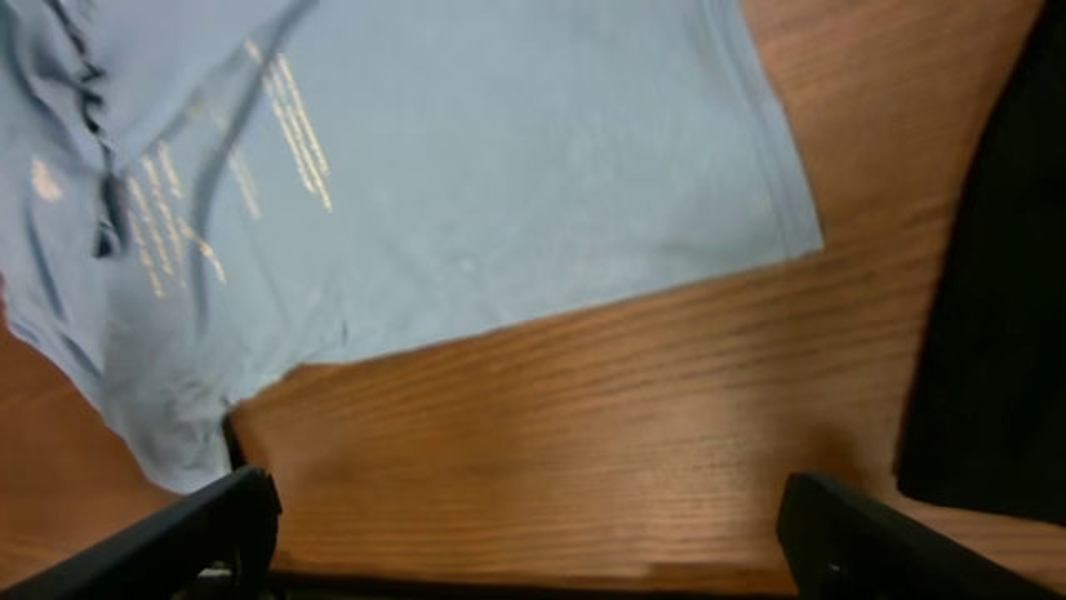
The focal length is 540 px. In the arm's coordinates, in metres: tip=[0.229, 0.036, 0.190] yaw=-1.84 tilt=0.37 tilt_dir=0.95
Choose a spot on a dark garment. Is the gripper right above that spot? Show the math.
Dark garment: at (983, 459)
Going straight down, the gripper lands at: (667, 256)
Gap right in the image ≈ 0.147 m
Gap up in the image ≈ -0.078 m
Image right, in the arm's axes = (cos(yaw), sin(yaw)) = (cos(-1.84), sin(-1.84)) = (-0.266, -0.964)
Image up, in the arm's axes = (-sin(yaw), cos(yaw)) = (0.964, -0.266)
Move = gap right * image right + gap up * image up = 0.147 * (-0.266, -0.964) + (-0.078) * (0.964, -0.266) = (-0.114, -0.121) m
Goal = tip + move = (0.229, 0.036) + (-0.114, -0.121) = (0.115, -0.085) m
Distance to move = sqrt((-0.114)^2 + (-0.121)^2) = 0.166 m
Lined up (within 0.02 m)? 0.166 >= 0.02, so no
